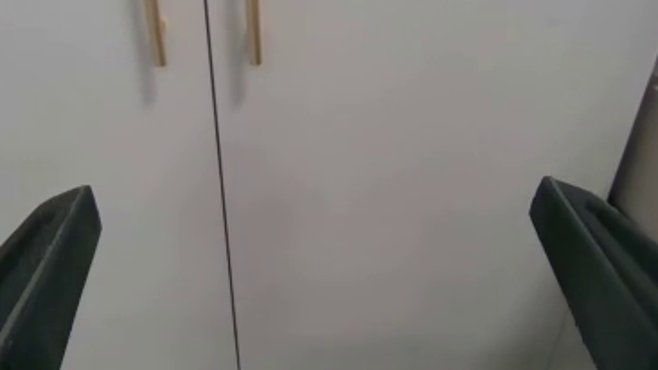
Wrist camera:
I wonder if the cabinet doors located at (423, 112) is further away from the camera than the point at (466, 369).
nope
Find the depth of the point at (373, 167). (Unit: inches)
~23.9 in
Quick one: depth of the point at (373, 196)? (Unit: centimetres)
~62.6 cm
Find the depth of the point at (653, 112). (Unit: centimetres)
~61.8 cm
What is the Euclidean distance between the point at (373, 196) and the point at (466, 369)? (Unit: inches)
~12.5 in
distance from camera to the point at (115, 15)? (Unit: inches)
~19.6 in
